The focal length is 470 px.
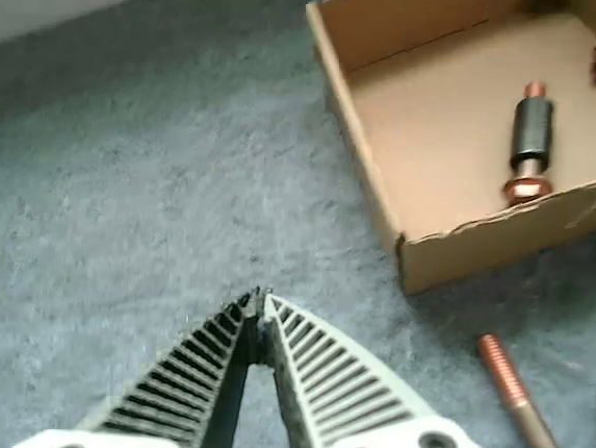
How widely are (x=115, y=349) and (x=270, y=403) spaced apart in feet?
0.292

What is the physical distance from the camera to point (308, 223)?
0.246 m

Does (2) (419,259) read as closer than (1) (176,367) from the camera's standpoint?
No

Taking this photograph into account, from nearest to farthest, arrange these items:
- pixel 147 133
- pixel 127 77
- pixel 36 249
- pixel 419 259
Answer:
1. pixel 419 259
2. pixel 36 249
3. pixel 147 133
4. pixel 127 77

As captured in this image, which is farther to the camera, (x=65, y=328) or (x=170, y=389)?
(x=65, y=328)

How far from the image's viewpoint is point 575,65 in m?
0.251

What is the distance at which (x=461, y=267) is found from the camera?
7.81 inches

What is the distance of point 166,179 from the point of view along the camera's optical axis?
0.952ft

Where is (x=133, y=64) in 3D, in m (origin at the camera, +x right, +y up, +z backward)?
(-0.127, 0.124, -0.364)

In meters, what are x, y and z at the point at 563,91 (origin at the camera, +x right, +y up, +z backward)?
(0.136, 0.068, -0.245)

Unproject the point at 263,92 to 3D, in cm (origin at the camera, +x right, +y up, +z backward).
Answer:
(-2.3, 8.6, -30.9)

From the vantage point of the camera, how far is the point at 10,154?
347 millimetres

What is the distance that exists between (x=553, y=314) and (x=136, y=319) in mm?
195

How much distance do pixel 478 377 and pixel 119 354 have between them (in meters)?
0.169

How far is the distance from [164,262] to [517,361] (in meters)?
0.178

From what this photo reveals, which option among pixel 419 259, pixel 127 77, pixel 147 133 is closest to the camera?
pixel 419 259

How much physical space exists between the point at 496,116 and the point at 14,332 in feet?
0.941

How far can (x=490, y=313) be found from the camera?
0.198 meters

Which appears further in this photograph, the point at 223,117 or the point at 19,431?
the point at 223,117

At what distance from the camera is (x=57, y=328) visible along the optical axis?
25.4cm

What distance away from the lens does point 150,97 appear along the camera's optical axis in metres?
0.337

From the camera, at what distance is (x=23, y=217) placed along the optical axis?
0.308 metres

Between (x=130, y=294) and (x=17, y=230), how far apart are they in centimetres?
11.0
